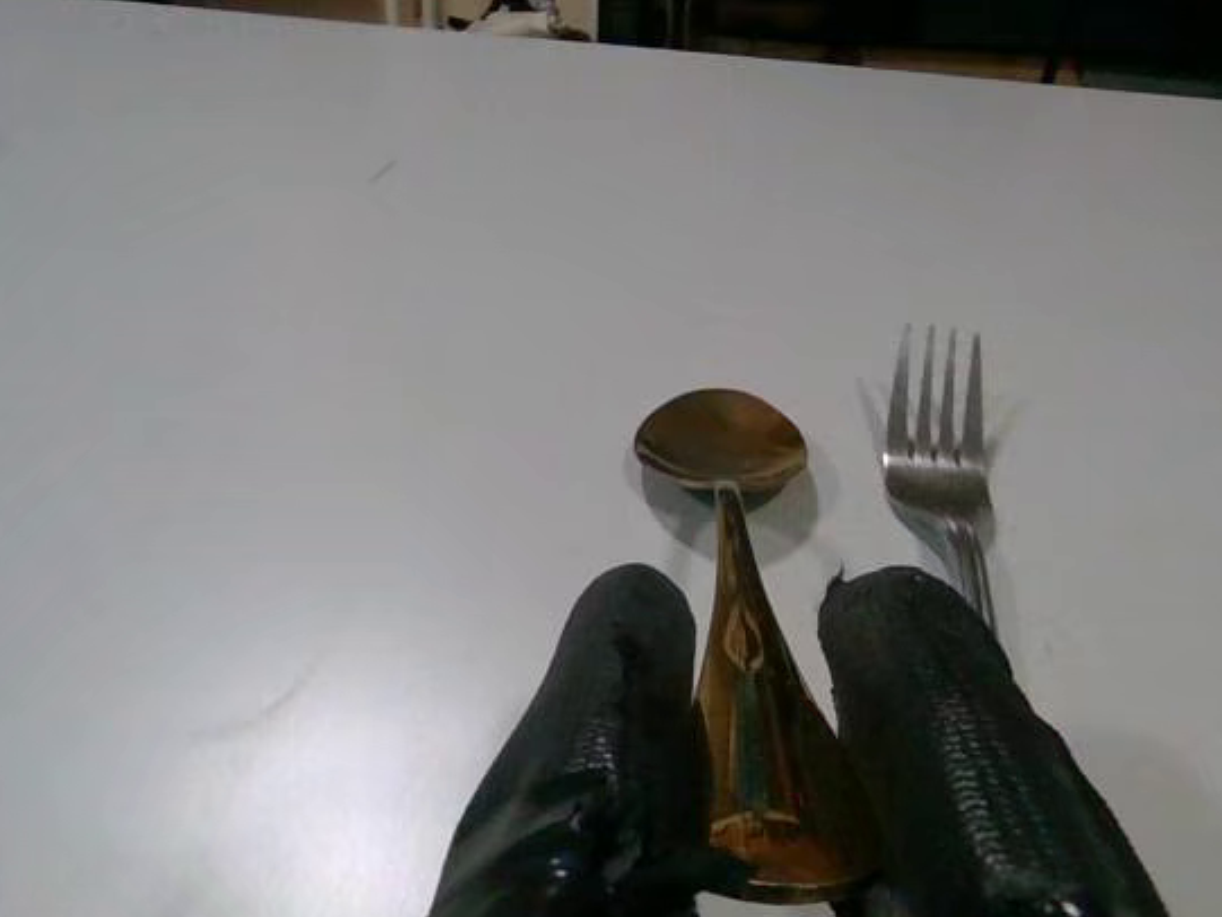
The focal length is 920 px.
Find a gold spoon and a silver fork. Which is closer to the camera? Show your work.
Gold spoon: at (789, 800), depth ≈ 8.2 cm
Silver fork: at (934, 482), depth ≈ 22.1 cm
Comparison: 8.2 < 22.1
Answer: gold spoon
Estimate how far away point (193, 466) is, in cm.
20.4
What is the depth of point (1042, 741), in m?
0.068
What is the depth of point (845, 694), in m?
0.088
